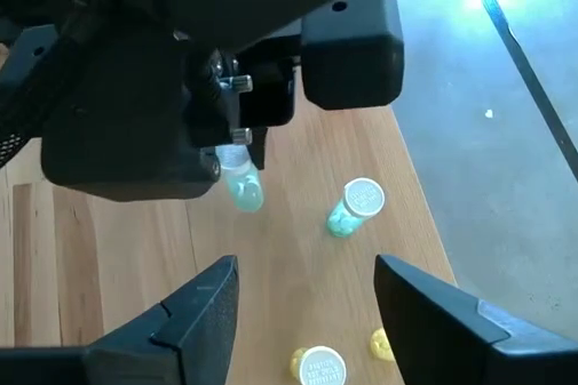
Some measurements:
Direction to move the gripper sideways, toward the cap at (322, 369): right.
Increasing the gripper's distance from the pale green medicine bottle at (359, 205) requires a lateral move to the left.
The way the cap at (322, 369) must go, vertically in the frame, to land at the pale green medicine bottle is up.
